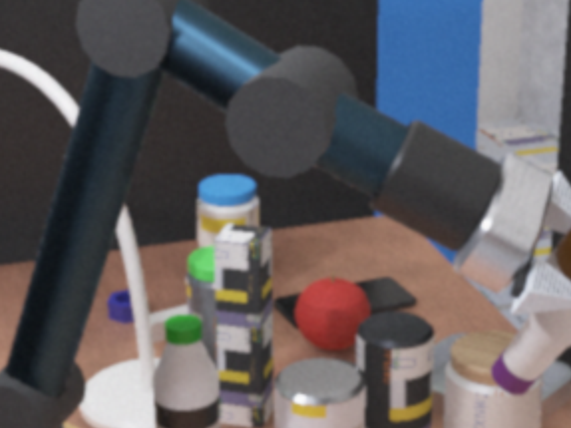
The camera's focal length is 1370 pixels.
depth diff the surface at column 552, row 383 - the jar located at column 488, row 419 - 0.20 m.
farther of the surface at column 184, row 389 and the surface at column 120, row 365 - The surface at column 120, row 365.
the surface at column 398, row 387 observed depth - 1.16 m.
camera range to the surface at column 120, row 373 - 1.32 m.
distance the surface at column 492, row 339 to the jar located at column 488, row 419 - 0.07 m.
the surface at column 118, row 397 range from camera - 1.27 m.
